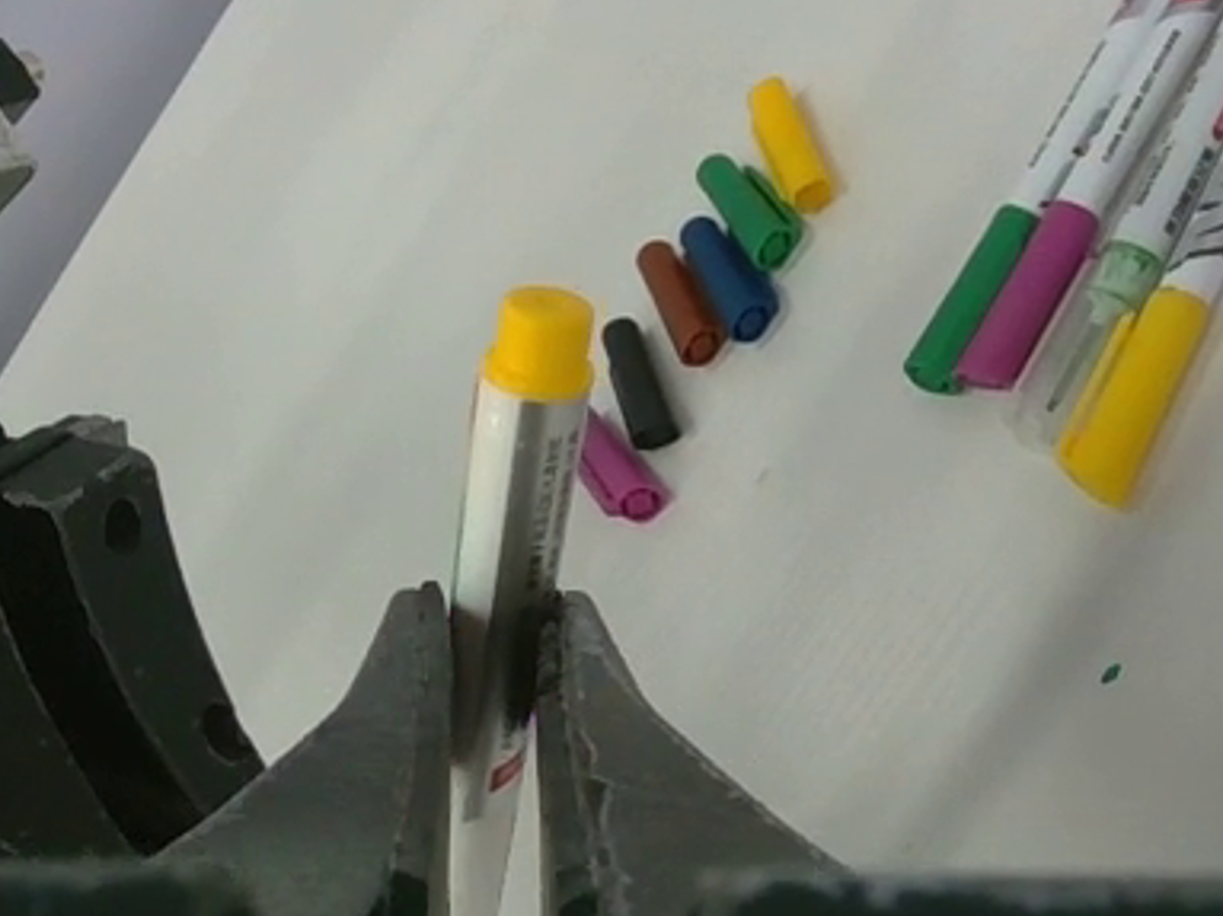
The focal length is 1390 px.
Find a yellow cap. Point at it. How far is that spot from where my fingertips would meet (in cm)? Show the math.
Where the fingertips would meet: at (502, 617), depth ≈ 15.0 cm
Yellow cap: at (538, 368), depth ≈ 13.6 cm
Forward = object depth - fingertip depth = 13.6 - 15.0 = -1.4 cm
Right of the fingertips ≈ 0.4 cm
Down from the fingertips ≈ -2.6 cm
Total distance = √(forward² + right² + down²) = √((-1.4)² + 0.4² + (-2.6)²) = 3.0 cm
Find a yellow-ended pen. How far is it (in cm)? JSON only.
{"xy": [1147, 352], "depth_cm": 25.5}
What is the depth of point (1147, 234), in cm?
26.5
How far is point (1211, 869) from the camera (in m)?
0.223
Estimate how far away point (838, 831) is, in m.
0.273
